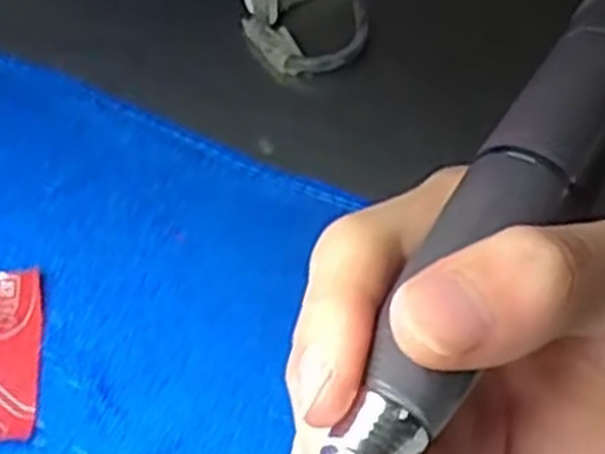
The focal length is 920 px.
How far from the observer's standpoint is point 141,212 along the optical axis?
294 millimetres

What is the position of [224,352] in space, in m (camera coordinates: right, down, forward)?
(-0.022, 0.035, 0.260)

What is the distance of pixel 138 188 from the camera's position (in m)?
0.302

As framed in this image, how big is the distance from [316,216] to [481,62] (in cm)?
11.0

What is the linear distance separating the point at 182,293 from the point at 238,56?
0.115 m

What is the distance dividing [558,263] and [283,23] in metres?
0.218

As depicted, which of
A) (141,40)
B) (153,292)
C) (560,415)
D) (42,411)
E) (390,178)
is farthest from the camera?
(141,40)

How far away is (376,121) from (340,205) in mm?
46

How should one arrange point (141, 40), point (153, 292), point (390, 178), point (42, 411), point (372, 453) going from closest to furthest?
point (372, 453)
point (42, 411)
point (153, 292)
point (390, 178)
point (141, 40)

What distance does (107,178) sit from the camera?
12.00 inches

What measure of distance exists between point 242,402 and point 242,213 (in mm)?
70

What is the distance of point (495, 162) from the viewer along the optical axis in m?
0.191

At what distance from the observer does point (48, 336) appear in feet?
0.858

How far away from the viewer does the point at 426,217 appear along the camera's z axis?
0.635ft

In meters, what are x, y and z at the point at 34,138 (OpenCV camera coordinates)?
(-0.089, -0.029, 0.317)

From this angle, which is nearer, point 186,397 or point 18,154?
point 186,397

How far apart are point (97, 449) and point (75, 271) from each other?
2.38 inches

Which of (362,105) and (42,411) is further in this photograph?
(362,105)

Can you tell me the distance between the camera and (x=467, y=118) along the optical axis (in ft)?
1.096

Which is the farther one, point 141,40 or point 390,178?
point 141,40

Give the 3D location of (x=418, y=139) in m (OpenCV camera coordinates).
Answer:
(0.041, -0.031, 0.325)

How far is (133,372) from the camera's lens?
0.254m

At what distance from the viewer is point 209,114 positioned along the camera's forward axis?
0.324 meters
